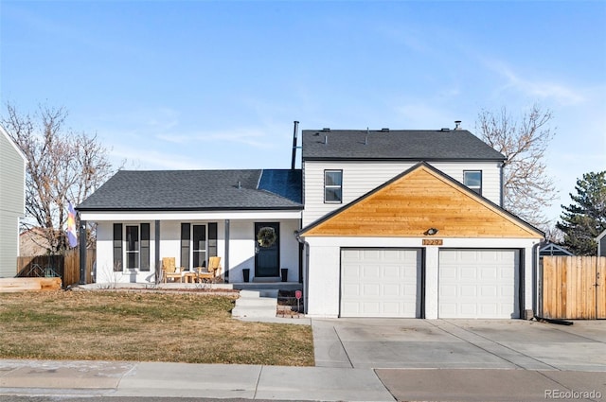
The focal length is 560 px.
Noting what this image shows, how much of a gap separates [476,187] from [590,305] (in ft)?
21.3

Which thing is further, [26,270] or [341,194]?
[26,270]

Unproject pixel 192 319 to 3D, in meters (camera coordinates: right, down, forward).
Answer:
(-2.93, 3.14, 14.78)

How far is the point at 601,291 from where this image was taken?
17.7 metres

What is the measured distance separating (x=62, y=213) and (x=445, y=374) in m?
30.5

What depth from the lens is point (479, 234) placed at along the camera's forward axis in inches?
669

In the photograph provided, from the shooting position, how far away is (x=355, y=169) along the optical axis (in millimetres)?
22250

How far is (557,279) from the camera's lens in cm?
1747

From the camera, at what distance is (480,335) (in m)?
14.0

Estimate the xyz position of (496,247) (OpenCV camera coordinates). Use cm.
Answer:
(593, 142, 1705)

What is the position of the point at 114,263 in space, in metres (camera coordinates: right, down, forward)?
(-7.76, 2.57, 22.88)

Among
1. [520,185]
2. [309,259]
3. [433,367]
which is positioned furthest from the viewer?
[520,185]

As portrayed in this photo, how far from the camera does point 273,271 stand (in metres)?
22.7

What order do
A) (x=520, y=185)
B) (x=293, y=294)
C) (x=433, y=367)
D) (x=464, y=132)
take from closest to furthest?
(x=433, y=367), (x=293, y=294), (x=464, y=132), (x=520, y=185)

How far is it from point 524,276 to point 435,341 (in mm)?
5692

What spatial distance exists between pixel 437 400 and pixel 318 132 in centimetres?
1843

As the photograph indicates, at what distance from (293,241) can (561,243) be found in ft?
135

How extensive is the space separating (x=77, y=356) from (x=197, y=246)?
13.0m

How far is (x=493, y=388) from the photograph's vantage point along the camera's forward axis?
874 cm

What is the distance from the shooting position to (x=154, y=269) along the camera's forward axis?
2241 centimetres

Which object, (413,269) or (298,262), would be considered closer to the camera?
(413,269)

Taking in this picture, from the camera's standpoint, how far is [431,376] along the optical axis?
369 inches
